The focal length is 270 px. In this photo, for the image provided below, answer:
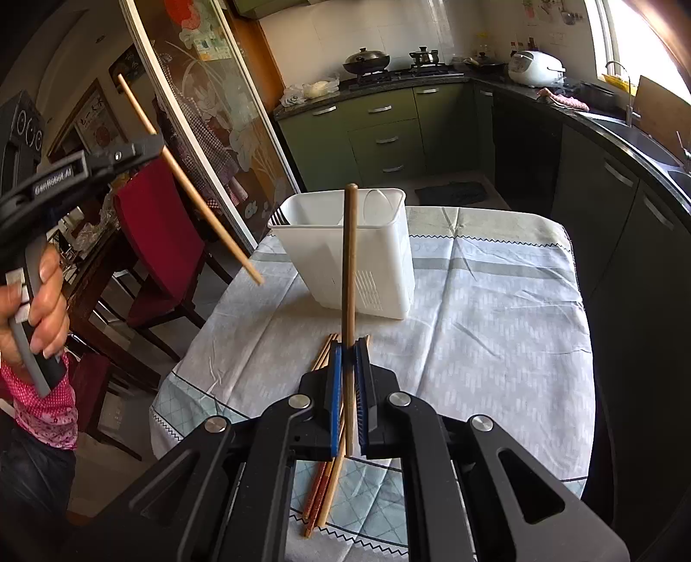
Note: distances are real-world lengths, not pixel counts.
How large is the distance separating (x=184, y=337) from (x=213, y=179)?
1.153m

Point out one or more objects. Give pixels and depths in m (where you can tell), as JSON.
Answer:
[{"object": "darker chopstick", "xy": [349, 268]}, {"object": "pale spoon", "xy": [380, 201], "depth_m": 0.260}, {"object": "red chair", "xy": [160, 242], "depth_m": 0.901}]

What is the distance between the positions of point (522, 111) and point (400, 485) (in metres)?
1.331

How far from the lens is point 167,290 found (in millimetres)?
945

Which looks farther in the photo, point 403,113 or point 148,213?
point 403,113

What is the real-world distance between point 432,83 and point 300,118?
2.771 ft

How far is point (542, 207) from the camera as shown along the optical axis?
92.8 centimetres

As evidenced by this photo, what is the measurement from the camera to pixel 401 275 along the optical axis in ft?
0.885

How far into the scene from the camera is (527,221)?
0.376m

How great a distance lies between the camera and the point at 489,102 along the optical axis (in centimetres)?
103.7

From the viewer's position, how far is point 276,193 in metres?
1.403

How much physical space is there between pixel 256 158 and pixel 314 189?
0.673m

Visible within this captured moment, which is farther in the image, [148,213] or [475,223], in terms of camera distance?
[148,213]

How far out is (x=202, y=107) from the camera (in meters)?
0.762

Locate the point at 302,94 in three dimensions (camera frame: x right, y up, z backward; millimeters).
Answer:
(-274, 1298, -1454)

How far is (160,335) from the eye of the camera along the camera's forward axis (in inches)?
62.64

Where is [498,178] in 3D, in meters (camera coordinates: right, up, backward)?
(0.946, 0.652, -1.328)
